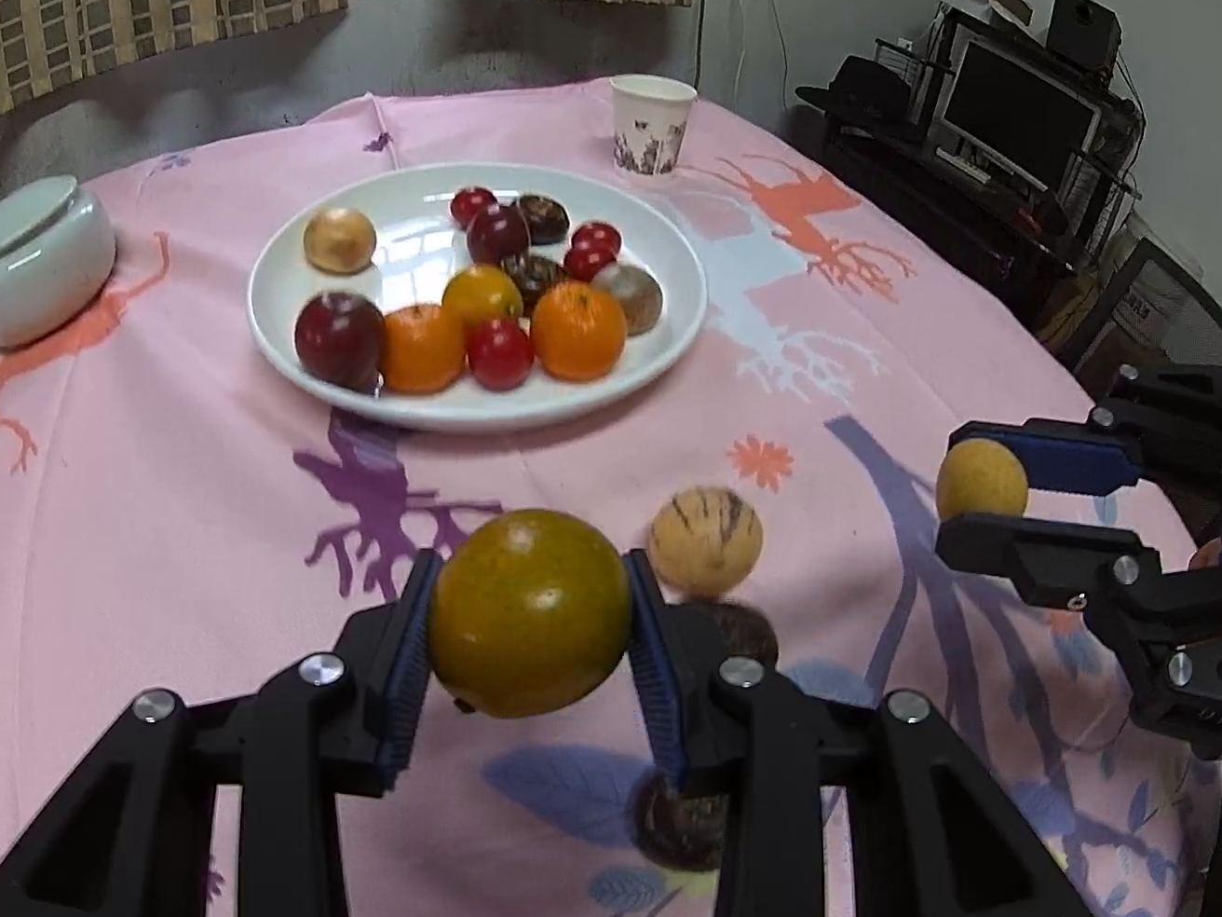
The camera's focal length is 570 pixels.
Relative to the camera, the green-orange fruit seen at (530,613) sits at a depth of 8.8 centimetres.
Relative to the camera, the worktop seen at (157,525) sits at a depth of 21.0 centimetres.
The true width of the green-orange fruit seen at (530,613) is 3.5 centimetres.
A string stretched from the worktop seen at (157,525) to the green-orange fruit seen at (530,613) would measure 20.4 centimetres.
